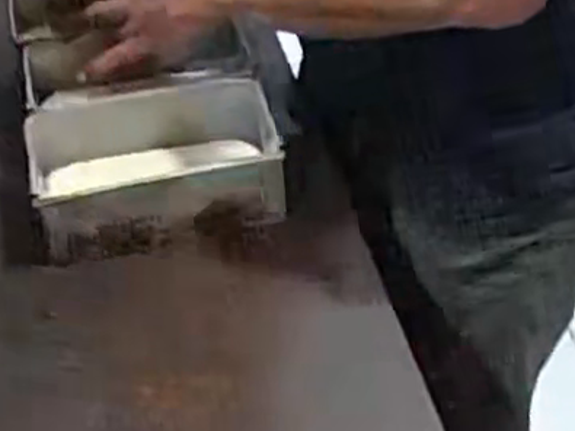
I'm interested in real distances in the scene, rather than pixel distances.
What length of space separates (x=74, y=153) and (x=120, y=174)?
0.042 meters

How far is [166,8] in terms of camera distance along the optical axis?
2.499ft

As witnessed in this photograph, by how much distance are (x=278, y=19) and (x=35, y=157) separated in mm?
239

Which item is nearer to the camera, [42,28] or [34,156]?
[34,156]

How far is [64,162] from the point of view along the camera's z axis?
0.787m

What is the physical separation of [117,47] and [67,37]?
77 millimetres

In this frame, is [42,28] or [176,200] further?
[42,28]

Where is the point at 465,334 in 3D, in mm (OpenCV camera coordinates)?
(159, 107, 872)

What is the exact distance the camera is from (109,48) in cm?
78.8

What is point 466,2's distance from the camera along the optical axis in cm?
59.3

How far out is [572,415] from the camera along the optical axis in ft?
4.987

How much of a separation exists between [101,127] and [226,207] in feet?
0.413

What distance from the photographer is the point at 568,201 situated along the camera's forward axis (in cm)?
80.0

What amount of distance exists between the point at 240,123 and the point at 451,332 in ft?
0.889

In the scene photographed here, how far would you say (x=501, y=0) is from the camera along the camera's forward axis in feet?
1.927

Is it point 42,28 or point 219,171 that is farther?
point 42,28

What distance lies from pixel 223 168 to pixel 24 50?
0.245 m

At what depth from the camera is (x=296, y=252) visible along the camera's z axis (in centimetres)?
78.6

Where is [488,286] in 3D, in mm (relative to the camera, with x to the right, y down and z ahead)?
(171, 61, 835)

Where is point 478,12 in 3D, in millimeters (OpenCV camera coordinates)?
(116, -124, 599)

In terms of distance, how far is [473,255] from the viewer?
2.693ft
